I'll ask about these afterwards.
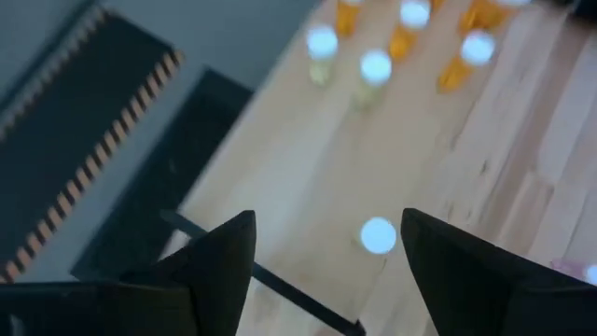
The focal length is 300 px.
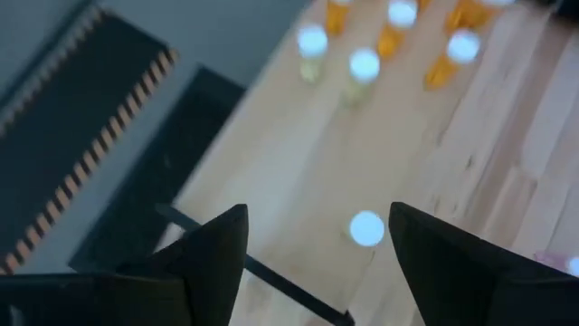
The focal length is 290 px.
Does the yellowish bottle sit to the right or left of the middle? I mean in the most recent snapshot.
Right
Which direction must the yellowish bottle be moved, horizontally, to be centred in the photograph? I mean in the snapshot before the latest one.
Left
